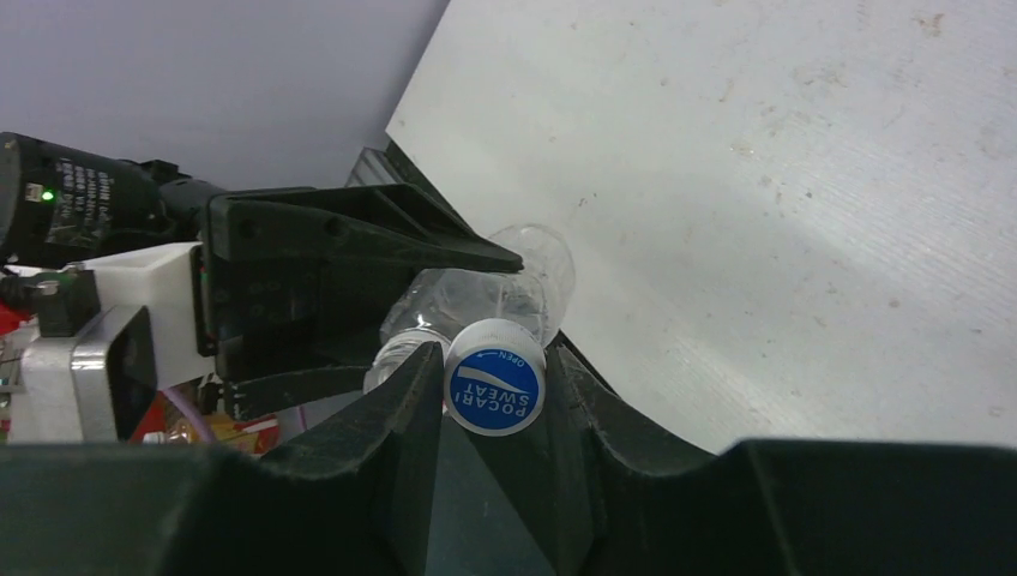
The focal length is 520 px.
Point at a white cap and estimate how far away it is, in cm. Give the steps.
Pixel: (495, 363)
Endpoints: (494, 318), (494, 436)
Apparent span = 436 - 318 = 118 px
Real span ≈ 3.2 cm
Distance = focal length * real span / apparent span = 520 * 3.2 / 118 = 14.1 cm
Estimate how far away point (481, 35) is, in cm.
63.9
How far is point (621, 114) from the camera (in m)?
0.49
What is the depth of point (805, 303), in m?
0.37
